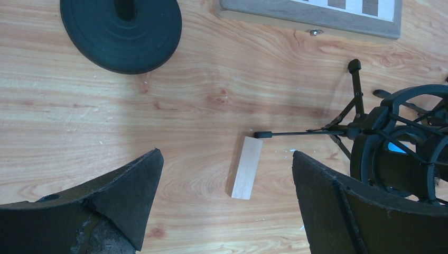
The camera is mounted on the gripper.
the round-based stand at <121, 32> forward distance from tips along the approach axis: 13 cm
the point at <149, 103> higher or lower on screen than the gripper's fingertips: higher
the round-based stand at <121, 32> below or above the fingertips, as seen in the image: above
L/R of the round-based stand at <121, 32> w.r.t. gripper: left
